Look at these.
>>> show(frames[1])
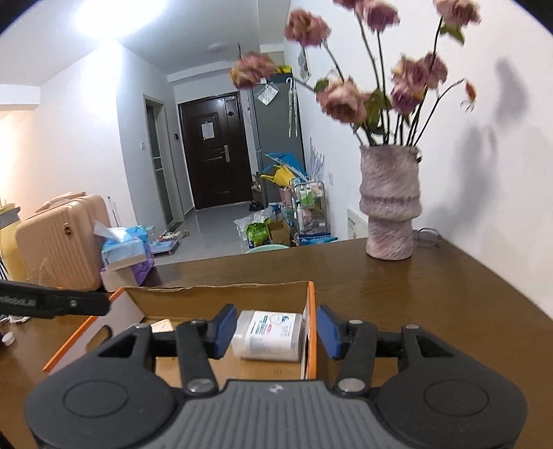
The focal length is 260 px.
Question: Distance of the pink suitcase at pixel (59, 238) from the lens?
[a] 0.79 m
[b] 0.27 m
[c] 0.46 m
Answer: [c] 0.46 m

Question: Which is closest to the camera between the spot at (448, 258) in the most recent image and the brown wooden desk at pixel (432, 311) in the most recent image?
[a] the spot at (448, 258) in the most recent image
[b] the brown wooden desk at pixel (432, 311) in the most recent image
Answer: [b] the brown wooden desk at pixel (432, 311) in the most recent image

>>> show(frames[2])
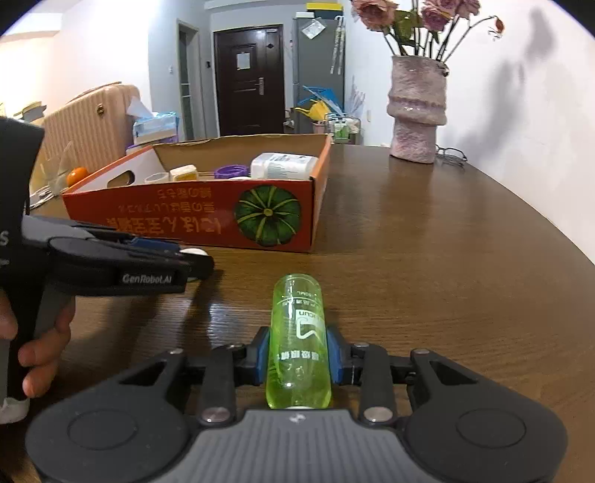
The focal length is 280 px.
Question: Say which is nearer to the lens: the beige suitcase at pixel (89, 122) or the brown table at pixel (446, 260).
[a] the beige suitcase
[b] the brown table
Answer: [b] the brown table

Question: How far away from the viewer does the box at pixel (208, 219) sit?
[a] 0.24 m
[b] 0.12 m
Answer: [a] 0.24 m

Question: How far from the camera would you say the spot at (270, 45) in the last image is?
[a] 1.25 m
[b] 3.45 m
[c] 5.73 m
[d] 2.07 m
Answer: [b] 3.45 m

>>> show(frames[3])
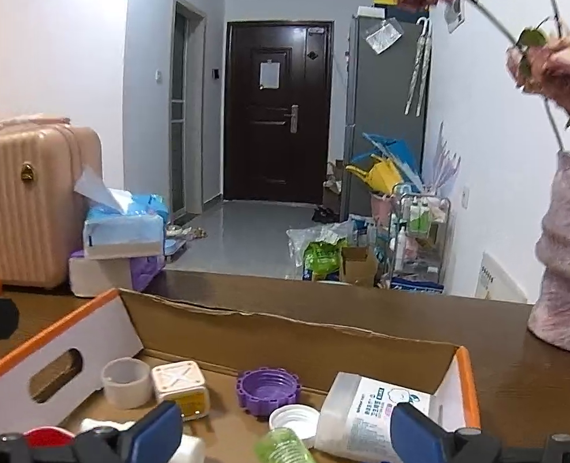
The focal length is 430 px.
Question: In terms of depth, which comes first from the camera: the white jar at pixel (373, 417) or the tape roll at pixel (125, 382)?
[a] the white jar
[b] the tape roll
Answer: [a] the white jar

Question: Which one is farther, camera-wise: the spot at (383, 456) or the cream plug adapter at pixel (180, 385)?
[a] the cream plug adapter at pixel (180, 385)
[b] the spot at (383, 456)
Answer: [a] the cream plug adapter at pixel (180, 385)

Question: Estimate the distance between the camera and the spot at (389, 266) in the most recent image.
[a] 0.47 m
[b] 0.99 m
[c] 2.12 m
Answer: [c] 2.12 m

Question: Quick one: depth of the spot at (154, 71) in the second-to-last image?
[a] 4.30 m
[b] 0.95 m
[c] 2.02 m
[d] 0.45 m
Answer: [c] 2.02 m

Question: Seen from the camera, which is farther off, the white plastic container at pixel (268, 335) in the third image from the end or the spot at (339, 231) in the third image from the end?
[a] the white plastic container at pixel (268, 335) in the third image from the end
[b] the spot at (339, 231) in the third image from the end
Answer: [b] the spot at (339, 231) in the third image from the end

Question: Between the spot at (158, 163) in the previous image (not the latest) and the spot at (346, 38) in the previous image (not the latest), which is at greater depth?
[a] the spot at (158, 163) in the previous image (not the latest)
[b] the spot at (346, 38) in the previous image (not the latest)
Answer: [b] the spot at (346, 38) in the previous image (not the latest)

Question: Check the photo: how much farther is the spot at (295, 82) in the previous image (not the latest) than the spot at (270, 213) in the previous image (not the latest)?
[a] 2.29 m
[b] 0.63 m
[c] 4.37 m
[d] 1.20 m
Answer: [a] 2.29 m

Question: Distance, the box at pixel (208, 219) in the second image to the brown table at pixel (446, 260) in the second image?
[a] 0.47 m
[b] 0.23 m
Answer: [b] 0.23 m

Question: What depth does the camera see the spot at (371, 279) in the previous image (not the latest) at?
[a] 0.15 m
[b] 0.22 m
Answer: [b] 0.22 m

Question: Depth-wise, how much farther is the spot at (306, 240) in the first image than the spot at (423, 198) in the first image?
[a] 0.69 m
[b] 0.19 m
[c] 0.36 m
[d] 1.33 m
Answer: [d] 1.33 m

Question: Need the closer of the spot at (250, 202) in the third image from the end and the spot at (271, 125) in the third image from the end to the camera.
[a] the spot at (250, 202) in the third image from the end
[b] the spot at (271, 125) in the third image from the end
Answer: [b] the spot at (271, 125) in the third image from the end

